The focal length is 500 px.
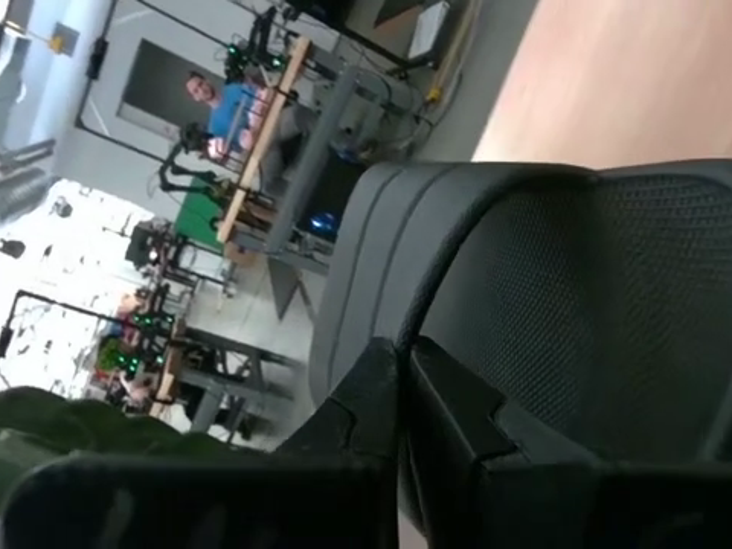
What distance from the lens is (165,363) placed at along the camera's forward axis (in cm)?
335.6

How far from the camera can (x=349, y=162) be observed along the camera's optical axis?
2892 mm

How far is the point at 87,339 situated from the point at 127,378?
0.458 meters

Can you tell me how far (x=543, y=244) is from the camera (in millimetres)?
118

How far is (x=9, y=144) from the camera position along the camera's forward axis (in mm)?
3588

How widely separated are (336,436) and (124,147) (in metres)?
4.273

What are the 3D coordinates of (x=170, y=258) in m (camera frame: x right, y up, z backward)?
(-1.646, 0.133, -4.063)

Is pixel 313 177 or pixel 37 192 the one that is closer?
pixel 313 177

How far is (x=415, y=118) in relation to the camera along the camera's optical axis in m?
3.121

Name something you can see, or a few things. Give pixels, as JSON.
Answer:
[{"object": "slide", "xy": [612, 319]}]

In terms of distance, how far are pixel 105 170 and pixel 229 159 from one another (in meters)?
1.261

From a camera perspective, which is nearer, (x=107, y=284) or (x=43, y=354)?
(x=43, y=354)

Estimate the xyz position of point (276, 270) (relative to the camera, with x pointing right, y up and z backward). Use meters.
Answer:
(-0.831, 0.033, -4.554)

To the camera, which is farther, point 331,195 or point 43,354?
point 43,354

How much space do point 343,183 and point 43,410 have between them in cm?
275.9

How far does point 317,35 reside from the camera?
3.266 meters

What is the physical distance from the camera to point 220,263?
167.59 inches

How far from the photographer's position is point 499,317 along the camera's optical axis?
11.9 cm
